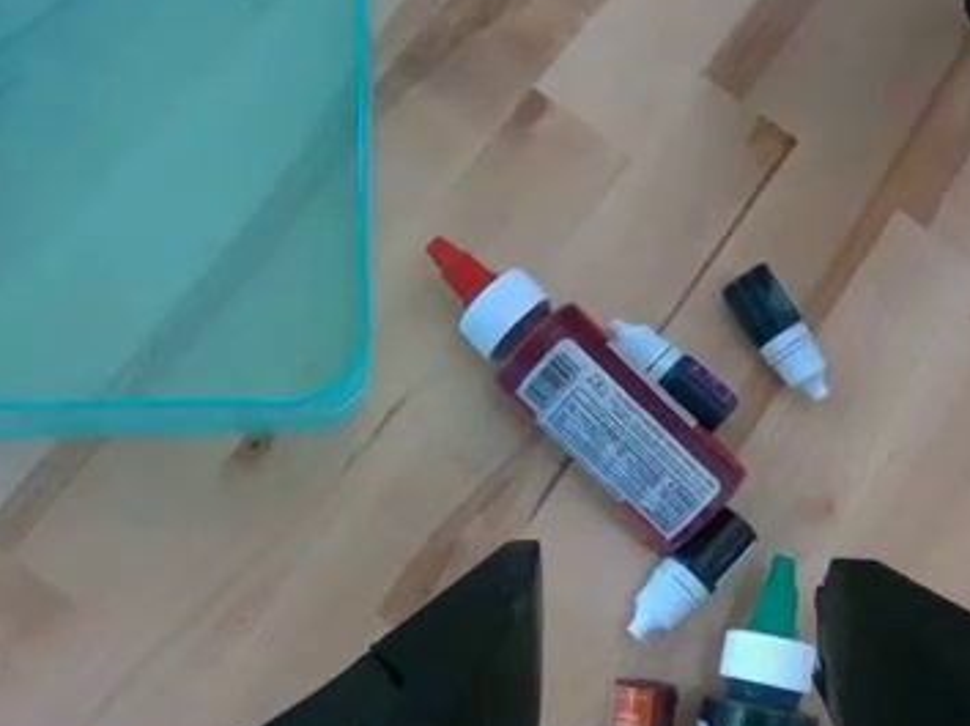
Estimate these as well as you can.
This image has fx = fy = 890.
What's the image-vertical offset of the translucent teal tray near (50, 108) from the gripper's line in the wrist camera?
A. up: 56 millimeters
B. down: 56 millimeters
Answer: A. up: 56 millimeters
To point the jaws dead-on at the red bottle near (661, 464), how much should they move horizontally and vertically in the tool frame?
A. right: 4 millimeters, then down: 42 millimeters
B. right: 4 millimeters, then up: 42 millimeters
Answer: A. right: 4 millimeters, then down: 42 millimeters
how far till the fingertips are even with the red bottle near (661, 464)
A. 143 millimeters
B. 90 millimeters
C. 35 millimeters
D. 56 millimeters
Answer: A. 143 millimeters
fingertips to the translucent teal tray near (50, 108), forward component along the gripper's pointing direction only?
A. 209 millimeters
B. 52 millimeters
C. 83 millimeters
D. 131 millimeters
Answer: A. 209 millimeters
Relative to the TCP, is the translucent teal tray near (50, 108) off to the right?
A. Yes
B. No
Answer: B. No
